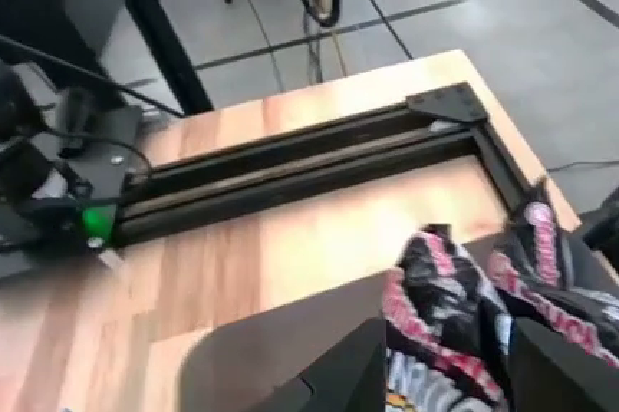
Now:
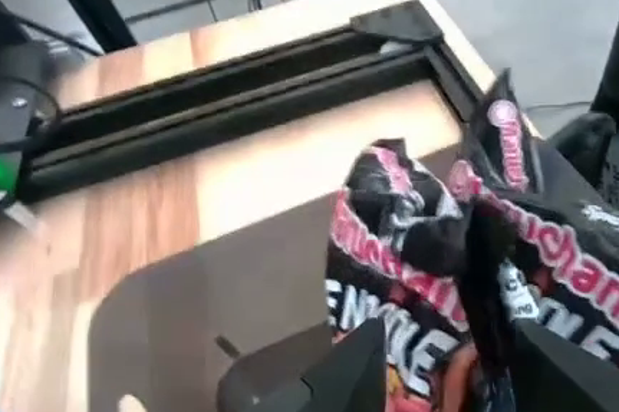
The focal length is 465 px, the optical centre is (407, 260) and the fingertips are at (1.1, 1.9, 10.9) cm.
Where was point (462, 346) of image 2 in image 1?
out of view
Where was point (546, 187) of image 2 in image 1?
[575, 280]
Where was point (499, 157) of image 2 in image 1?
[533, 252]
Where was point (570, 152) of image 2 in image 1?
[600, 238]
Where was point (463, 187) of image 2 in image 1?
[500, 275]
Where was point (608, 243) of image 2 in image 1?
out of view
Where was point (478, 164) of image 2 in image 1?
[515, 257]
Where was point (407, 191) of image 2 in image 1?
[451, 278]
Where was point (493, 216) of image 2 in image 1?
[525, 305]
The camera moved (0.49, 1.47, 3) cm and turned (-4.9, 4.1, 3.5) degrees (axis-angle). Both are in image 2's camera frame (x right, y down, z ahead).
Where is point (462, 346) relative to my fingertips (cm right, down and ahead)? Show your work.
Same point in image 1: out of view, so can't triangulate
Depth by eye: about 11.7 cm
Right of the camera = (x - centre x) * depth / focal length = (462 - 407) * 11.7 / 465 = 1.4 cm
Down from the camera = (y - centre y) * depth / focal length = (346 - 260) * 11.7 / 465 = 2.2 cm
From the fingertips = (right, down, depth) - fingertips = (1.4, 2.2, 11.7) - (1.1, 1.9, 10.9) = (0.3, 0.3, 0.8) cm
Would closing now pinch that exact spot? maybe
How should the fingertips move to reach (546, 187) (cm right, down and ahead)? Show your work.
Same point in image 1: (575, 280)
Lens distortion: small
Without the rotation = (575, 280) rotated by (4.9, -4.1, -3.5) degrees = (538, 231)
Parallax in y = 231 - 187 = 44 px
Pixels from centre = 231 - 260 = -29 px
Depth = (focal length * move down - pixels from centre * move ahead) / parallax = (465 * 1.47 - (-29) * 3) / 44 = (683.55 - (-87)) / 44 = 770.55 / 44 = 17.5 cm
Right of the camera = (x - centre x) * depth / focal length = (546 - 407) * 17.5 / 465 = 5.2 cm
Down from the camera = (y - centre y) * depth / focal length = (187 - 260) * 17.5 / 465 = -2.7 cm
From the fingertips = (right, down, depth) - fingertips = (5.2, -2.7, 17.5) - (1.1, 1.9, 10.9) = (4.1, -4.6, 6.6) cm
Would closing now pinch that exact spot? no
